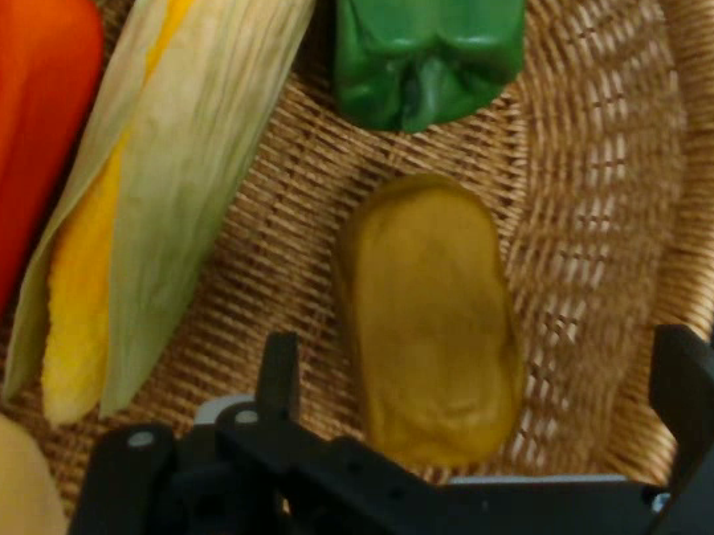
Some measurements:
Operator: Quick one: the point at [595, 253] or the point at [411, 338], which is farther out from the camera?
Robot: The point at [595, 253]
Operator: I'm wondering how far the point at [213, 89] is from the point at [443, 43]. In cm, please.
Robot: 7.3 cm
Operator: Tell me if the point at [413, 444] is beyond 20 cm from the camera.
Robot: Yep
Operator: In this image, is the point at [443, 43] over 11 cm away from the camera?
Robot: Yep
